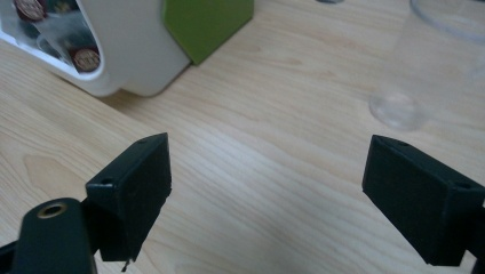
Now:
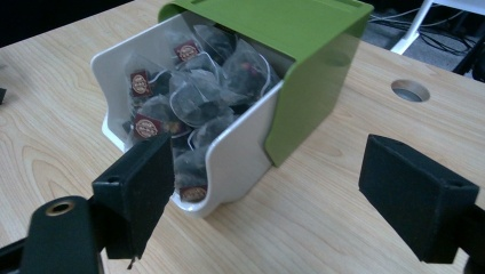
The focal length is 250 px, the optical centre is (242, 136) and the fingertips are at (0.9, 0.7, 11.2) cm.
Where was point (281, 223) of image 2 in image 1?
[200, 106]
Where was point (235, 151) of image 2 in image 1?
[120, 8]
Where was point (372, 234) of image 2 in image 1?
[285, 103]
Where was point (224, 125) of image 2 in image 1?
out of view
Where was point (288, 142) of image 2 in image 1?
[205, 39]
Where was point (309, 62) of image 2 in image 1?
out of view
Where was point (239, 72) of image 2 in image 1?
out of view
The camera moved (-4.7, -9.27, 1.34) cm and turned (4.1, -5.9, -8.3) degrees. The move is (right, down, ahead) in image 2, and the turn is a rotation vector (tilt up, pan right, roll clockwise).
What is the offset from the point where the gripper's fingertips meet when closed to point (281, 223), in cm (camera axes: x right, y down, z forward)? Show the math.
Same point in image 1: (200, 106)
Lens distortion: small
Corrected for the turn = (200, 106) rotated by (-4.1, 5.9, 8.3) degrees = (230, 120)
Parallax in y = 120 − 223 = -103 px
Pixels from centre = 120 − 136 = -16 px
Depth = (focal length × move down − pixels from centre × move ahead) ÷ parallax = (250 × (-9.27) − (-16) × 1.34) ÷ (-103) = (-2317.5 − (-21.44)) ÷ (-103) = -2296.06 ÷ (-103) = 22.3 cm
Right of the camera = (x − centre x) × depth ÷ focal length = (281 − 242) × 22.3 ÷ 250 = 3.5 cm
Down from the camera = (y − centre y) × depth ÷ focal length = (223 − 136) × 22.3 ÷ 250 = 7.8 cm
From the fingertips = (right, down, depth) − fingertips = (3.5, 7.8, 22.3) − (0.9, 0.7, 11.2) = (2.6, 7.1, 11.1) cm
Between the fingers? no
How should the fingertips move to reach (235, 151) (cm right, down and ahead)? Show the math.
Same point in image 1: (120, 8)
Lens distortion: small
Corrected for the turn = (120, 8) rotated by (-4.1, 5.9, 8.3) degrees = (171, 21)
Parallax in y = 21 − 151 = -130 px
Pixels from centre = 21 − 136 = -115 px
Depth = (focal length × move down − pixels from centre × move ahead) ÷ parallax = (250 × (-9.27) − (-115) × 1.34) ÷ (-130) = (-2317.5 − (-154.1)) ÷ (-130) = -2163.4 ÷ (-130) = 16.6 cm
Right of the camera = (x − centre x) × depth ÷ focal length = (235 − 242) × 16.6 ÷ 250 = -0.5 cm
Down from the camera = (y − centre y) × depth ÷ focal length = (151 − 136) × 16.6 ÷ 250 = 1.0 cm
From the fingertips = (right, down, depth) − fingertips = (-0.5, 1.0, 16.6) − (0.9, 0.7, 11.2) = (-1.4, 0.3, 5.4) cm
Between the fingers? no
